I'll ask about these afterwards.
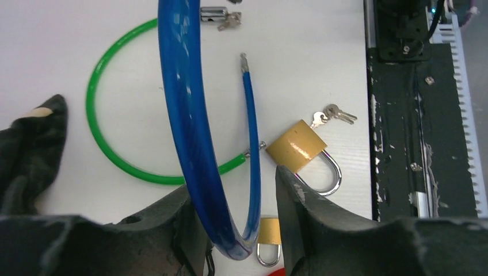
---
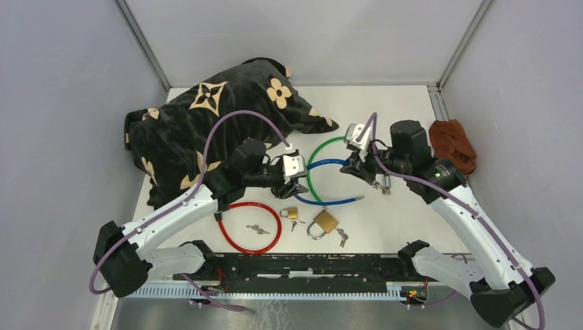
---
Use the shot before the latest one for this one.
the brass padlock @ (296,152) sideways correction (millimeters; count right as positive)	66
